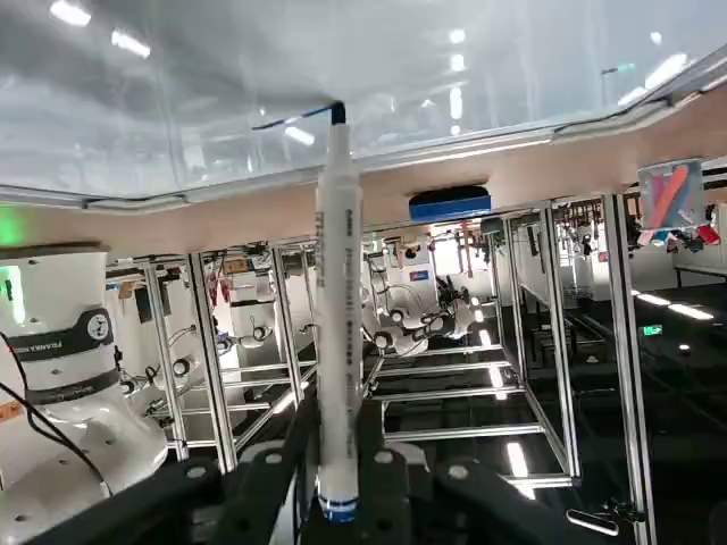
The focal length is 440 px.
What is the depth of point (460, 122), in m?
0.189
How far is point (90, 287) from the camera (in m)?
0.642
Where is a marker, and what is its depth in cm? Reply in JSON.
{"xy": [336, 308], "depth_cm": 13.1}
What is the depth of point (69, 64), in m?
0.098
